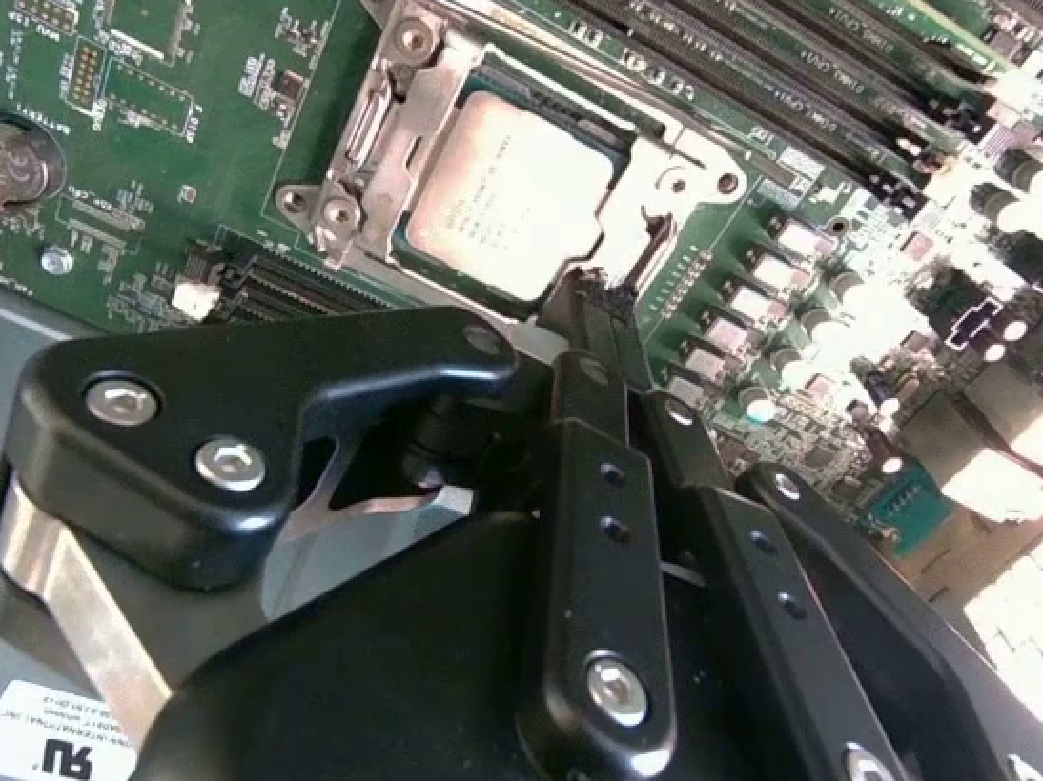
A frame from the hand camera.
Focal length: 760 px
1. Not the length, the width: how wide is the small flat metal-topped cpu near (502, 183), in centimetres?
4.3 centimetres
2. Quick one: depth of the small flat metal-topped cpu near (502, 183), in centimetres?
18.1 centimetres
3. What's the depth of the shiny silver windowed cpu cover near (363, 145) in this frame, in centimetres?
17.8 centimetres
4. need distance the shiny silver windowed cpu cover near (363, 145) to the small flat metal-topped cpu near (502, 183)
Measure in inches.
1.3 inches
